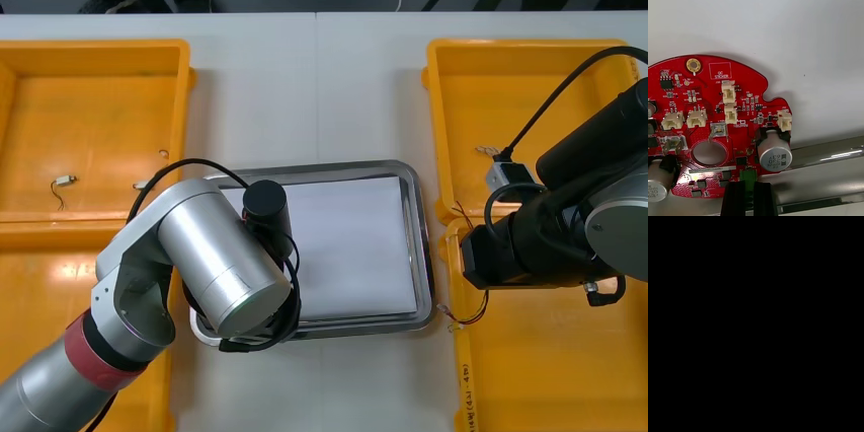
Question: the depth at the round red circuit board @ 724,101? In centimeters, please. Format: JSON
Answer: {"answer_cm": 8.4}

Question: the depth at the spot at pixel 777,10? In centimeters, please. Format: JSON
Answer: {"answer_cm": 7.7}

Question: the depth at the spot at pixel 694,132? In centimeters, please. Format: JSON
Answer: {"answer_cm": 9.6}

Question: the depth at the shiny metal tray @ 828,157? In centimeters, please. Format: JSON
Answer: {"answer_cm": 11.9}

Question: the depth at the spot at pixel 674,58? In centimeters, please. Format: JSON
Answer: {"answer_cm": 7.9}

Question: the depth at the spot at pixel 791,198? In centimeters, please. Format: JSON
Answer: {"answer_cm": 11.2}

Question: Give the depth of the spot at pixel 722,57 relative to the camera. In centimeters, please. Format: JSON
Answer: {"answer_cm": 8.1}

